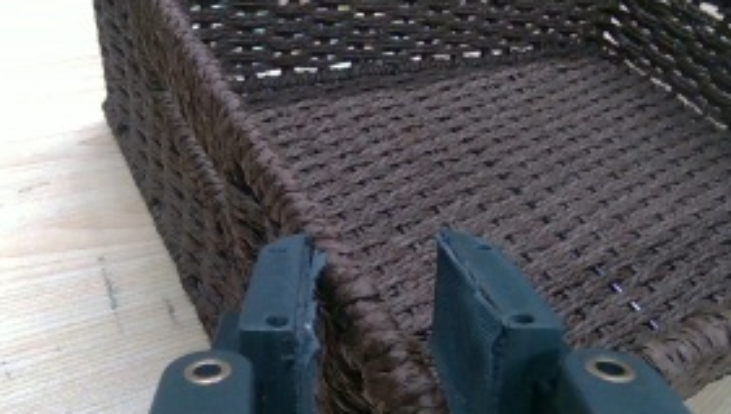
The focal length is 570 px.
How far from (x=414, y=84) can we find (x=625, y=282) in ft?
0.550

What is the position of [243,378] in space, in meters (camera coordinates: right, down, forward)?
(-0.015, 0.021, 0.066)

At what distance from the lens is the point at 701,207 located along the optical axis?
33.7 cm

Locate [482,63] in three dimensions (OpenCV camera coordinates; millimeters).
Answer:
(78, -96, 398)

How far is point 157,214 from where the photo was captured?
9.88 inches

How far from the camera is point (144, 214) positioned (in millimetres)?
261

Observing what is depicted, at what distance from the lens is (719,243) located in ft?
1.039

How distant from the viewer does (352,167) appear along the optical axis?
29.4 centimetres

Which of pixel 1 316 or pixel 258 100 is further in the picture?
pixel 258 100

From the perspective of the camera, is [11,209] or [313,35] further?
[313,35]

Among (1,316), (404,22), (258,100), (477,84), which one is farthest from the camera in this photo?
(477,84)

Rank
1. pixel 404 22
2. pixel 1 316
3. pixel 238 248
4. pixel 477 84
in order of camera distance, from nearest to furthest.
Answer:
1. pixel 238 248
2. pixel 1 316
3. pixel 404 22
4. pixel 477 84

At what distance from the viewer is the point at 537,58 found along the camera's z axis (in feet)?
1.379

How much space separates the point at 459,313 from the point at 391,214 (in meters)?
0.186

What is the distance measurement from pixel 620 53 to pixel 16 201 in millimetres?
418

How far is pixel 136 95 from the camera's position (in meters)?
0.235

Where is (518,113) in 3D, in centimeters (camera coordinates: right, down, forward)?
(9.4, -5.8, 36.6)

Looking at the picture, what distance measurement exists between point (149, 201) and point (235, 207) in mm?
114

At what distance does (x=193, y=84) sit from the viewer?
6.62 inches

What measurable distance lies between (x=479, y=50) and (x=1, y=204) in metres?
0.302

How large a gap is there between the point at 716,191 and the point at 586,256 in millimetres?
121

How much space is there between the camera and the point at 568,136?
359 millimetres

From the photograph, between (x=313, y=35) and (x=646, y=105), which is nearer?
(x=313, y=35)
